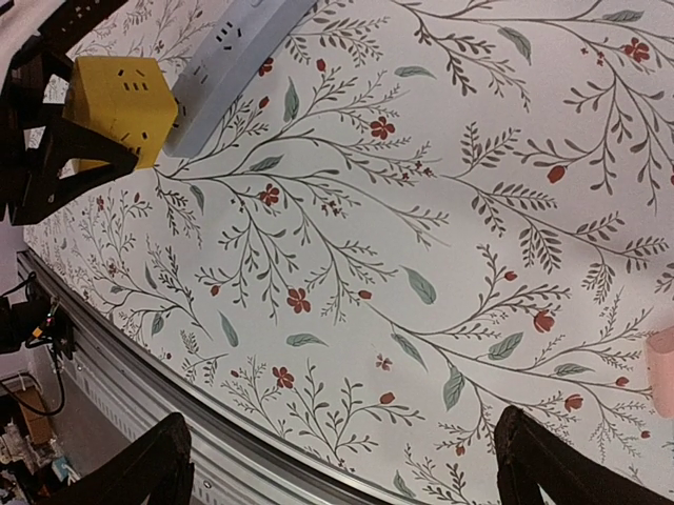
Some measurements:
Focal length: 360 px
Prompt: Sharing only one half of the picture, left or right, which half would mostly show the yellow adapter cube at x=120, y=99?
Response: left

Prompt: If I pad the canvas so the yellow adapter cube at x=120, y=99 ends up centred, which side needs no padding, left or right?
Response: right

